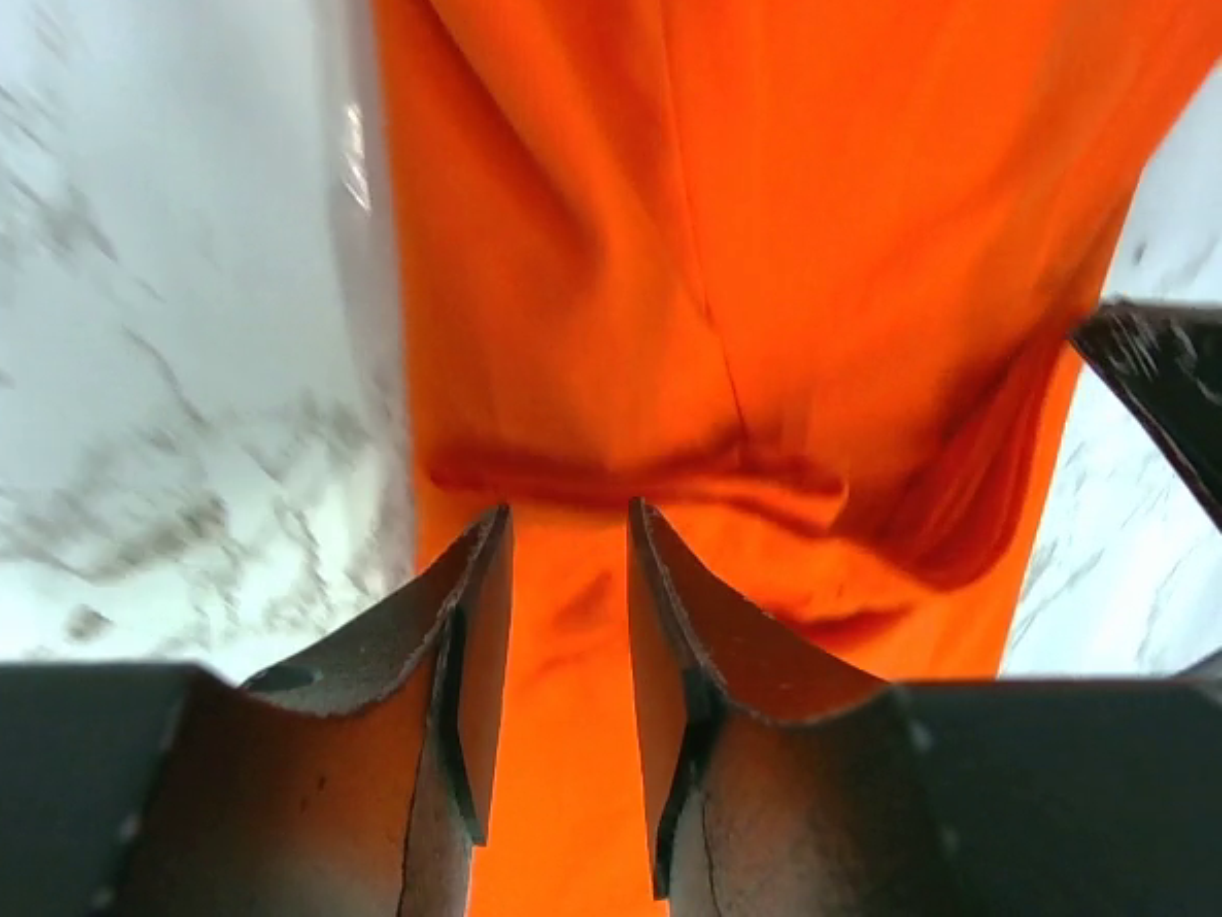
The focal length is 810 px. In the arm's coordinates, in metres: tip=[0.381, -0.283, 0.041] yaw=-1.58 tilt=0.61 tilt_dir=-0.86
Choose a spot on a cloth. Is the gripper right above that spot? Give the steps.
Cloth: at (761, 200)
Spot straight below the gripper: (507, 460)
Gap right in the picture ~ 0.061 m
Gap up in the picture ~ 0.048 m
Picture right, in the arm's axes = (cos(yaw), sin(yaw)) = (cos(-1.58), sin(-1.58)) = (-0.009, -1.000)
Picture up, in the arm's axes = (-sin(yaw), cos(yaw)) = (1.000, -0.009)
Move = gap right * picture right + gap up * picture up = 0.061 * (-0.009, -1.000) + 0.048 * (1.000, -0.009) = (0.047, -0.061) m
Goal = tip + move = (0.381, -0.283) + (0.047, -0.061) = (0.428, -0.344) m
Length of the move = sqrt(0.047**2 + (-0.061)**2) = 0.077 m
Lined up (within 0.02 m)? 0.077 >= 0.02, so no
